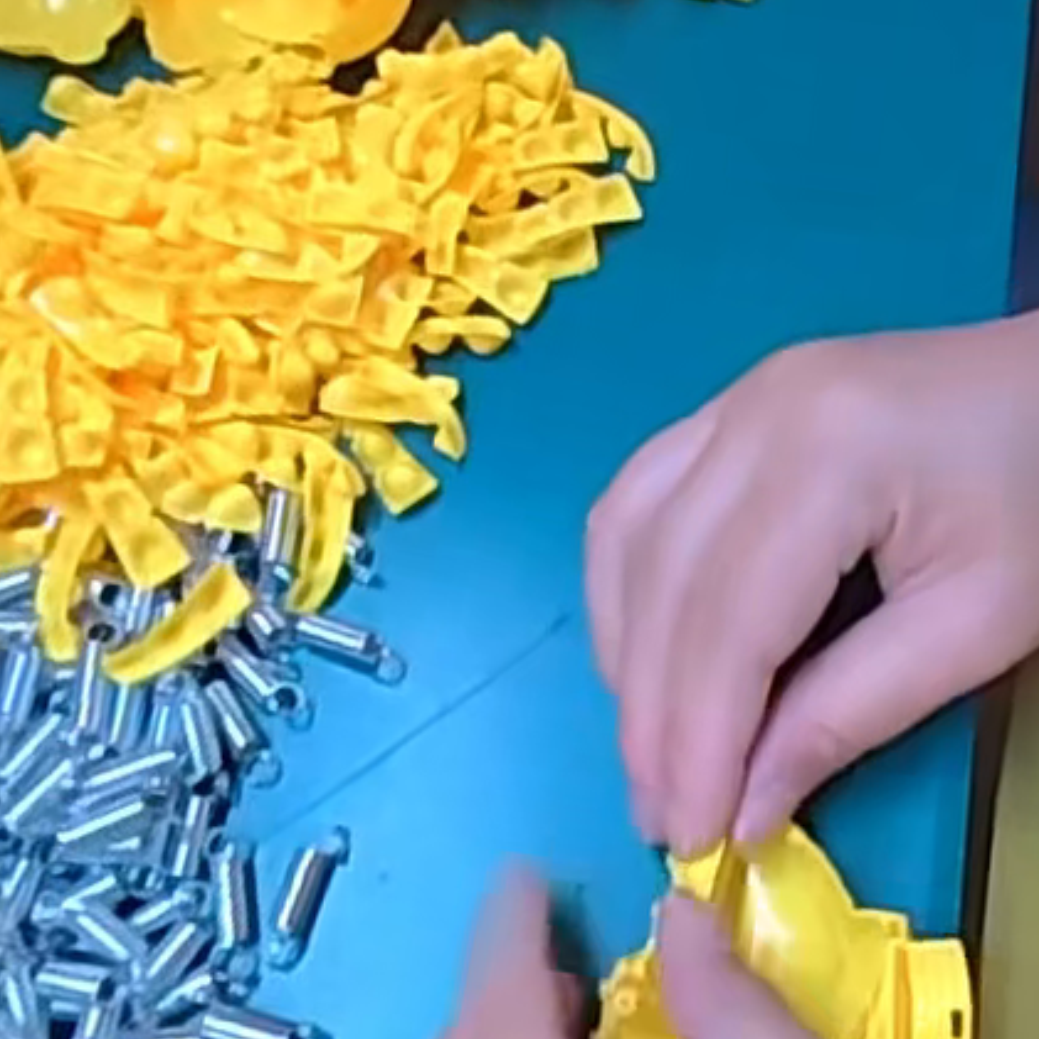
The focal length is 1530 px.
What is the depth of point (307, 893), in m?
0.30
